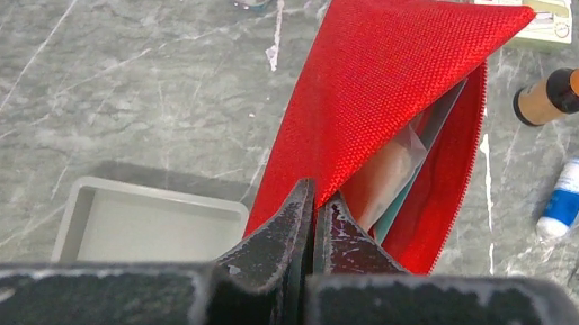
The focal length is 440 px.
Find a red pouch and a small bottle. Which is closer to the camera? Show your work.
Red pouch: at (389, 51), depth: about 16.1 cm
Small bottle: at (563, 95), depth: about 40.6 cm
Comparison: 16.1 < 40.6
Closer: red pouch
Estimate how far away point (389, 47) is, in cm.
16.3
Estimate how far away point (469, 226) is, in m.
0.44
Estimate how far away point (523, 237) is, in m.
0.45
